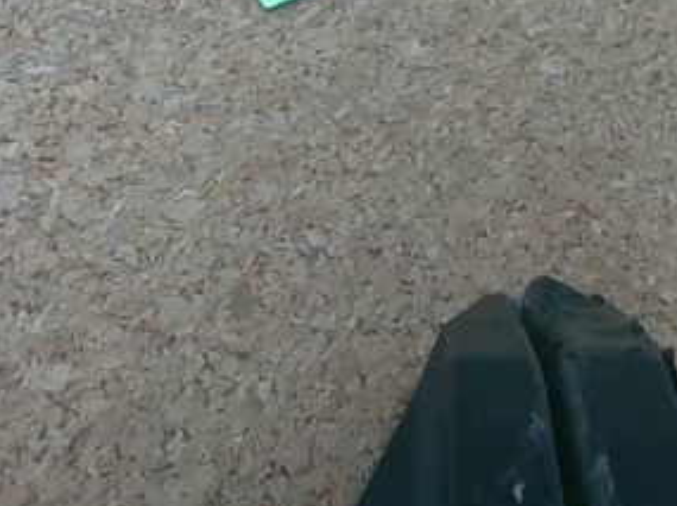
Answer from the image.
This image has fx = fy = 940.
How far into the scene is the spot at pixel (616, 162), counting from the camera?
11.6 cm.

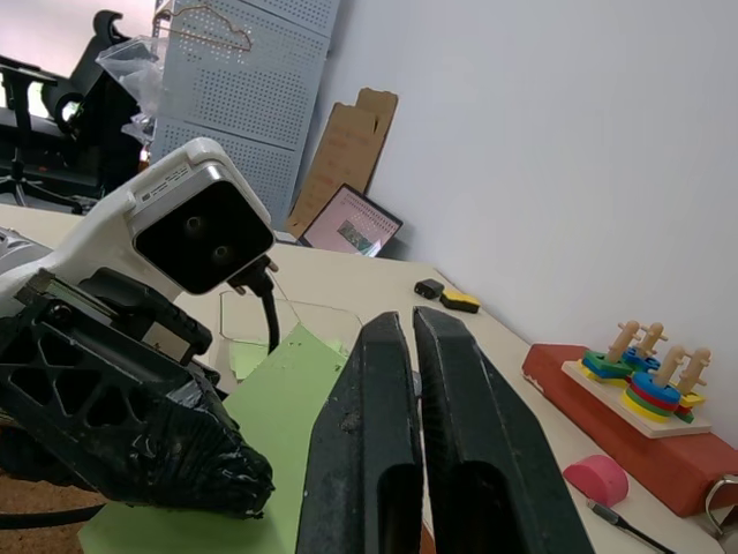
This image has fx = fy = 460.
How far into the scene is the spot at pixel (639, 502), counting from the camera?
44.3 cm.

